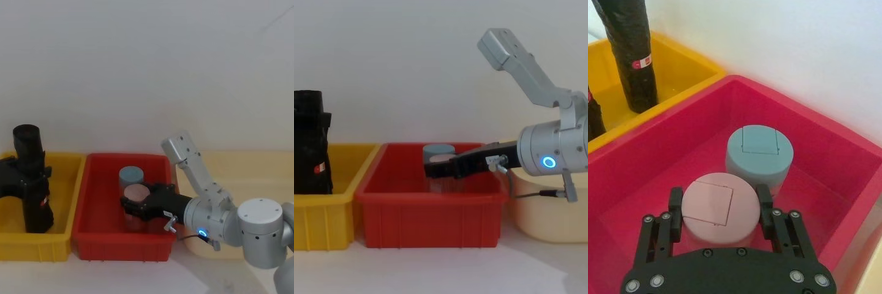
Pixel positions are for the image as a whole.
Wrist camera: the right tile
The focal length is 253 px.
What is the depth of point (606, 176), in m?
0.213
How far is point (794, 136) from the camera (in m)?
0.253
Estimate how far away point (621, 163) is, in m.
0.219
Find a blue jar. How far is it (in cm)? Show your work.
Location: (759, 154)
Edges: (728, 143), (788, 168)
Size in the image = sqrt((788 - 728)^2 + (168 - 143)^2) = 65 px
Physical size: about 4.8 cm
Distance from the camera = focal length * physical size / size in the image = 253 * 4.8 / 65 = 18.7 cm
